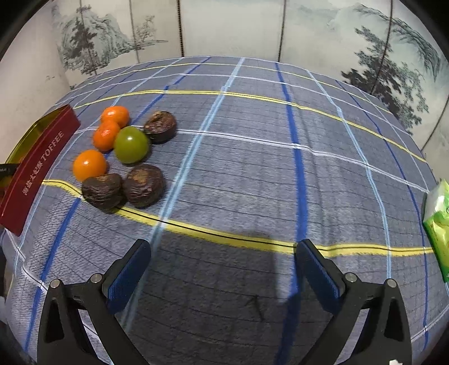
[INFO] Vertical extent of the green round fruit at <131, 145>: 0.032m.
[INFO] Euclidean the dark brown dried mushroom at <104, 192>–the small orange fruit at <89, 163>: 0.051m.
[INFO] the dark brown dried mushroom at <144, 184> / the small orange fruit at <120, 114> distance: 0.131m.
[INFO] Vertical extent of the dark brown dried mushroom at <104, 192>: 0.029m.
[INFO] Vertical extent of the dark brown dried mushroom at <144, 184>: 0.021m.
